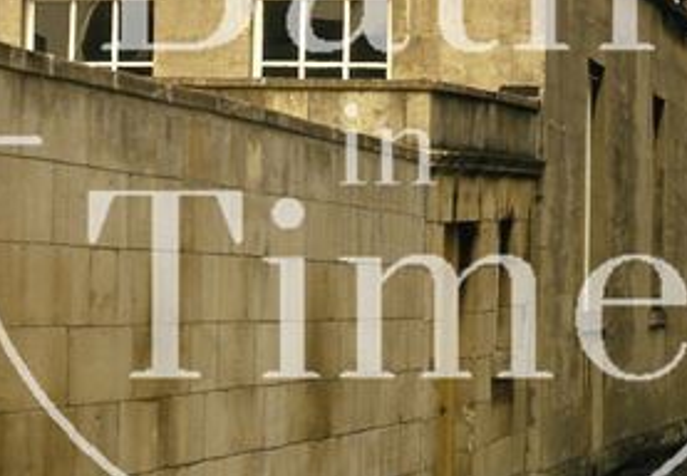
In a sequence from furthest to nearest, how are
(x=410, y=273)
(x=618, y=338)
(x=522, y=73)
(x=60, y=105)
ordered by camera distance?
(x=618, y=338)
(x=522, y=73)
(x=410, y=273)
(x=60, y=105)

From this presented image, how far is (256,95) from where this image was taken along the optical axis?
17617 mm

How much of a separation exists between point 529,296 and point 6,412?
34.9ft

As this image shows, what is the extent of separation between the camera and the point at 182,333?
12.3m

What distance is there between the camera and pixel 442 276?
1763 cm

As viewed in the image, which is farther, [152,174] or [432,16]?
[432,16]

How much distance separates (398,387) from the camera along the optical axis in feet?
54.0

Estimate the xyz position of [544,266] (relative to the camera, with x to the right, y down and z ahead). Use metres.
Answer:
(1.80, 0.26, 21.06)

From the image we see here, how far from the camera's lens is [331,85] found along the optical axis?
17387 mm

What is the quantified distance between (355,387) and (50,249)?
4.96 meters

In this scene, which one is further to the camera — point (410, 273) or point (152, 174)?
point (410, 273)

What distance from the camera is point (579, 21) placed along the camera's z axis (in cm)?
2280

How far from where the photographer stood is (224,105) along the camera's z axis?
42.4ft

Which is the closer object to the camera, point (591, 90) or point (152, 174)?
point (152, 174)

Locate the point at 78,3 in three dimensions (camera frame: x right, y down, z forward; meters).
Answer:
(-2.68, -2.37, 23.79)

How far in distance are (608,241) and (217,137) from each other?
12.4 metres

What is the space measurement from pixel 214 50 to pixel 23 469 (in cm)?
1321

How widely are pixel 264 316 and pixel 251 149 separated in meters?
1.00

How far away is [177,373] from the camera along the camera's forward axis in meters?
12.3

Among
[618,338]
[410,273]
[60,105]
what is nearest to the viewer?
[60,105]

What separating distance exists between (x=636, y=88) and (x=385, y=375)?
1088cm

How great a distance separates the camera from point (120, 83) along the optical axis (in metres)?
11.5

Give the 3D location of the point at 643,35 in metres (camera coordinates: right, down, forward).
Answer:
(3.37, -2.27, 26.33)
